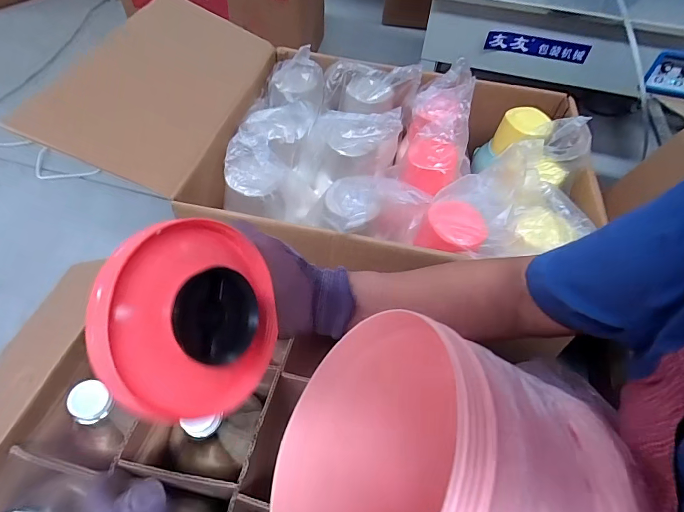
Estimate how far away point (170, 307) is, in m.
0.29
